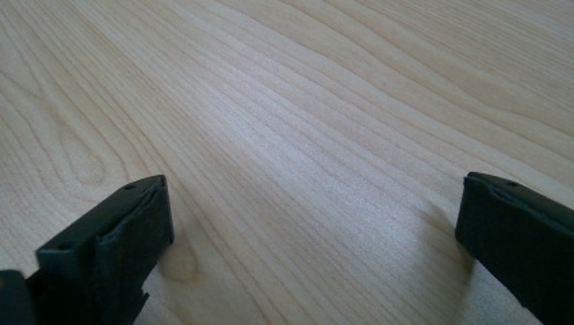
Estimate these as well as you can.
Next: point (263, 260) or point (67, 107), which is closer to the camera? Point (263, 260).
Which of these is closer to the viewer: point (15, 31) or point (118, 257)? Point (118, 257).
Estimate how far from the lens point (222, 37) is. Around 5.4 inches.
How far is point (467, 48) from me, looking through this camera? Around 5.3 inches.
Need depth of point (201, 60) from the camera. Around 5.2 inches.
How far apart are point (222, 37) and point (263, 260) in real space, point to point? Around 4.1 inches.
Find the distance between point (67, 107) and point (201, 60). Around 2.3 inches.
